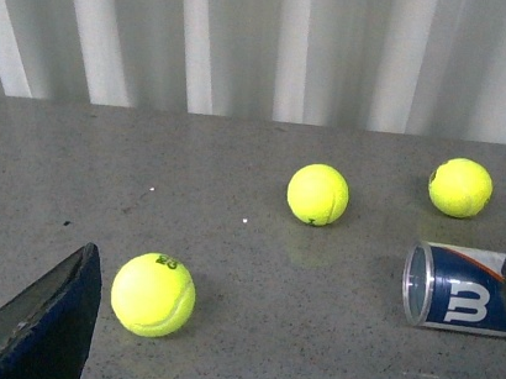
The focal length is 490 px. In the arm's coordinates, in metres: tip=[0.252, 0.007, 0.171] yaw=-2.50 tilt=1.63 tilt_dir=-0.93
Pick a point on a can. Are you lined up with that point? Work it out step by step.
Can: pixel (452, 288)
Spot straight below the gripper: below the picture
Offset right in the picture ≈ 0.154 m
Offset up in the picture ≈ 0.222 m
Picture right, in the arm's axes = (cos(yaw), sin(yaw)) = (cos(-2.50), sin(-2.50)) = (-0.801, -0.598)
Picture up, in the arm's axes = (-sin(yaw), cos(yaw)) = (0.598, -0.801)
Move = offset right × picture right + offset up × picture up = 0.154 × (-0.801, -0.598) + 0.222 × (0.598, -0.801) = (0.009, -0.270) m
New position = tip + move = (0.252, 0.007) + (0.009, -0.270) = (0.261, -0.263) m
Distance to move = √(0.009² + (-0.270)²) = 0.270 m
Lined up (within 0.02 m)? 0.270 ≥ 0.02, so no
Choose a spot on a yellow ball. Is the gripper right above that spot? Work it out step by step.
Yellow ball: pixel (152, 291)
Spot straight below the gripper: below the picture
Offset right in the picture ≈ -0.080 m
Offset up in the picture ≈ 0.209 m
Picture right, in the arm's axes = (cos(yaw), sin(yaw)) = (cos(-2.50), sin(-2.50)) = (-0.801, -0.598)
Picture up, in the arm's axes = (-sin(yaw), cos(yaw)) = (0.598, -0.801)
Move = offset right × picture right + offset up × picture up = -0.080 × (-0.801, -0.598) + 0.209 × (0.598, -0.801) = (0.189, -0.120) m
New position = tip + move = (0.252, 0.007) + (0.189, -0.120) = (0.441, -0.113) m
Distance to move = √(0.189² + (-0.120)²) = 0.224 m
Lined up (within 0.02 m)? 0.224 ≥ 0.02, so no
